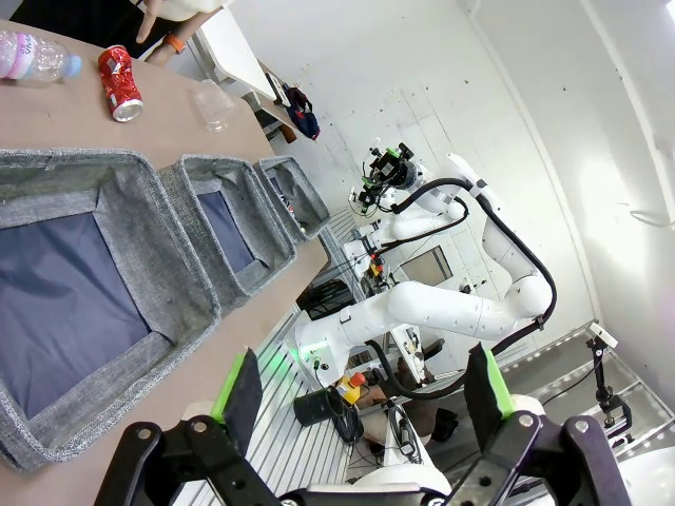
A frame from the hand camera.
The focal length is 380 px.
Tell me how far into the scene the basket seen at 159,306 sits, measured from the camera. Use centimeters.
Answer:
Approximately 42.3 centimeters.
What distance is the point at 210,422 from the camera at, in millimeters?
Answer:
Approximately 100 millimeters.
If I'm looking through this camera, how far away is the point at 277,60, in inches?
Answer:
Approximately 129.3 inches.
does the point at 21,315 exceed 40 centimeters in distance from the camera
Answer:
No.
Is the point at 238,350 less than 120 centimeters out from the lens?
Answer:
Yes.
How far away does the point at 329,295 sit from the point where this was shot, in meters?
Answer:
Approximately 2.428 meters.
